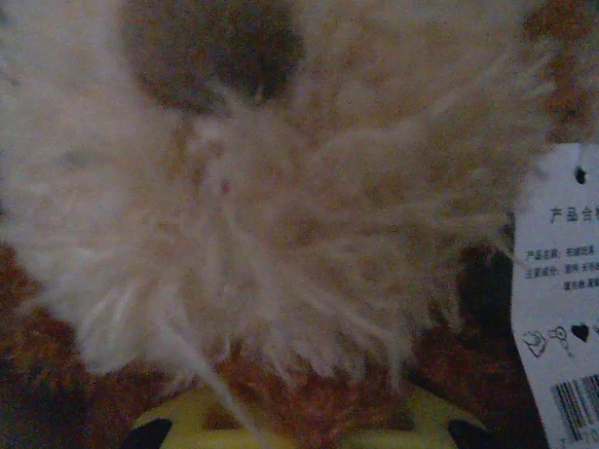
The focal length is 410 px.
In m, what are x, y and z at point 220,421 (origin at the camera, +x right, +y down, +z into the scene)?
(-0.014, 0.034, 0.069)

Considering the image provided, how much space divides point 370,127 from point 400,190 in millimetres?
12

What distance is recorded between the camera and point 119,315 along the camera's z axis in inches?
2.70

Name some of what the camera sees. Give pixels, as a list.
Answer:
- white tag (584, 294)

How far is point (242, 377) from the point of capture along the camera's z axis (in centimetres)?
6.6

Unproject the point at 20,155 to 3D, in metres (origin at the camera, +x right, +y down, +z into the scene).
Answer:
(-0.046, -0.011, 0.067)

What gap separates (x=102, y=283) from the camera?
69mm

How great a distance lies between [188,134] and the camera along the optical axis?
67 millimetres

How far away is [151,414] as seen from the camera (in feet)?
0.217

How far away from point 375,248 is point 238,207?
25mm

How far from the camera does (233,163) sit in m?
0.066

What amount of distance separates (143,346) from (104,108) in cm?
4.1

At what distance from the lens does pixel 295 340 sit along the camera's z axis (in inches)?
2.64

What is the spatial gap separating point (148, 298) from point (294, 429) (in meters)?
0.032

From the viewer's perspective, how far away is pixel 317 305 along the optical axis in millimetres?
68
